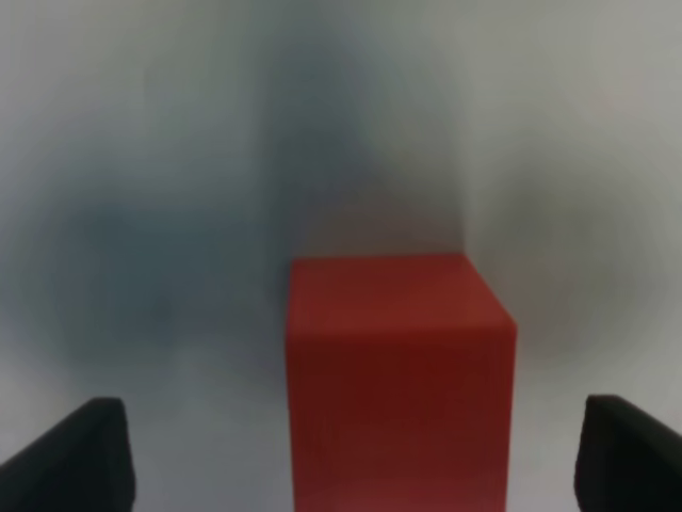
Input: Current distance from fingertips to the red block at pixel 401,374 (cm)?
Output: About 1.3 centimeters from the red block at pixel 401,374.
